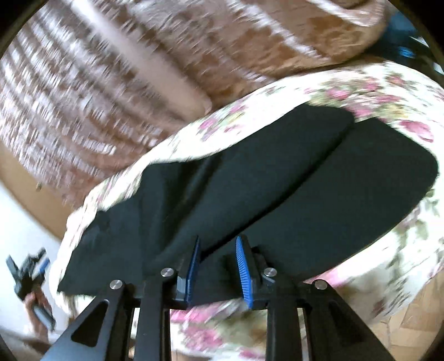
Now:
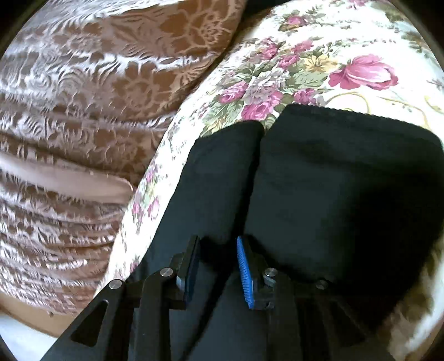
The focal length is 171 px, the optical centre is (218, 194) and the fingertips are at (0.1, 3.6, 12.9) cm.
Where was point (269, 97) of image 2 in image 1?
[362, 110]
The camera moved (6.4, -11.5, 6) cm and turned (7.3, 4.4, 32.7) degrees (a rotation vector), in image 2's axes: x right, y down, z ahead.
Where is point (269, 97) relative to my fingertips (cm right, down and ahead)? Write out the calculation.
Same point in image 1: (362, 110)
Lens distortion: too large to triangulate
Depth by eye ≈ 17.0 cm
Right of the camera ≈ 6.0 cm
Down from the camera ≈ -11.2 cm
From the fingertips = (right, down, depth) - fingertips = (6.0, -11.2, 17.0) - (0.1, 3.6, 12.9) = (5.9, -14.8, 4.1) cm
If I closed now, would that point be between the fingertips? no
